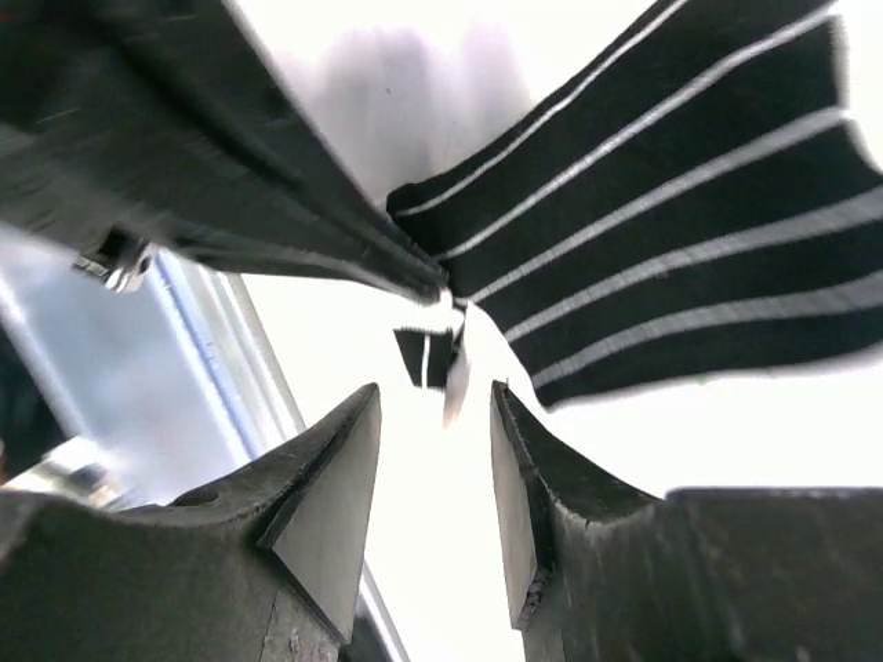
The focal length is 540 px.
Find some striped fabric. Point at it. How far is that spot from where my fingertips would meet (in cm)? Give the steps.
Where the fingertips would meet: at (433, 395), depth ≈ 14.9 cm
Striped fabric: at (672, 221), depth ≈ 13.7 cm
Forward = object depth − fingertip depth = 13.7 − 14.9 = -1.2 cm
Right of the fingertips ≈ 6.1 cm
Down from the fingertips ≈ -4.6 cm
Total distance = √(forward² + right² + down²) = √((-1.2)² + 6.1² + (-4.6)²) = 7.7 cm
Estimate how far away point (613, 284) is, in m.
0.155
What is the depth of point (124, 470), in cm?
59.0
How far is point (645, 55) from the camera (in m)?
0.124
